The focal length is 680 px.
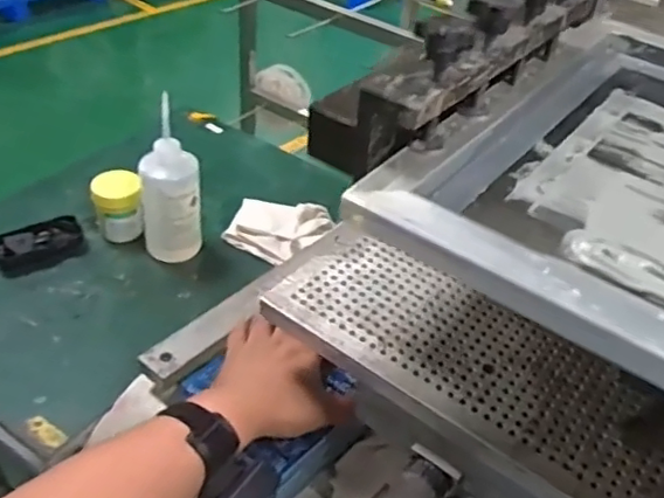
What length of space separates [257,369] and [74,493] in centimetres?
17.4

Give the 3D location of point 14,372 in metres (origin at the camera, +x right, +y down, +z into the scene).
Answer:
(-0.352, 0.136, 0.783)

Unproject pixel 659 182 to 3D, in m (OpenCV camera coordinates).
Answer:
(0.231, -0.047, 0.471)

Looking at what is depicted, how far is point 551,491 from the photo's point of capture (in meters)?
0.45

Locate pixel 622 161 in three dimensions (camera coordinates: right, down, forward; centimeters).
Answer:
(21.3, -6.4, 48.9)

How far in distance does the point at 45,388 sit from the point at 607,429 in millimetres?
575

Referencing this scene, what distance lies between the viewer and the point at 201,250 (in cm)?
94.2

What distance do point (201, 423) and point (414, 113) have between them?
29.3cm

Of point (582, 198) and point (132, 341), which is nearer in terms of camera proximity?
point (582, 198)

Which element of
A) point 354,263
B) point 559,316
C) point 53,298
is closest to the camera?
point 559,316

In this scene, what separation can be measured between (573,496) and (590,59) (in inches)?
15.16

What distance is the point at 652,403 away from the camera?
505mm

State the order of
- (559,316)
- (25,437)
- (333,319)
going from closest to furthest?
(559,316)
(333,319)
(25,437)

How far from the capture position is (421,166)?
17.11 inches

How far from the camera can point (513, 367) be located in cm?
52.8

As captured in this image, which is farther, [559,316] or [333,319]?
[333,319]

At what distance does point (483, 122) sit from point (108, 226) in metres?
0.61

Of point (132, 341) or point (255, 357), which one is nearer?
point (255, 357)

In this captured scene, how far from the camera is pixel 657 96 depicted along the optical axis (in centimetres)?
57.5

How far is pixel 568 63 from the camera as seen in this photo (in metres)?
0.57

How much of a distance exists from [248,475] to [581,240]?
0.32 m

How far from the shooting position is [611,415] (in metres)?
0.50

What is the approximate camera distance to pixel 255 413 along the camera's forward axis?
0.56 meters
